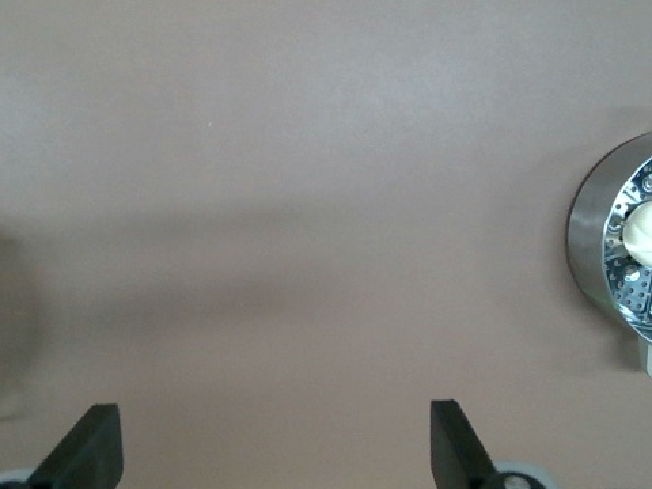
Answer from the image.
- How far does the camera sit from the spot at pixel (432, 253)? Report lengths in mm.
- approx. 610mm
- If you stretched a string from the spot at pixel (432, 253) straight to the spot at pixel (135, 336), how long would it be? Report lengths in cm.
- approx. 36.6cm
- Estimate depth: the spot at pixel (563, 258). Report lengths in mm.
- approx. 612mm
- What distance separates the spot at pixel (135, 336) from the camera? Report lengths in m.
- approx. 0.630m
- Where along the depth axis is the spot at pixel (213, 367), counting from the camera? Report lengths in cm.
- approx. 63.8cm
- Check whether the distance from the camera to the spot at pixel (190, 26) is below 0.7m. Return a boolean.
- true
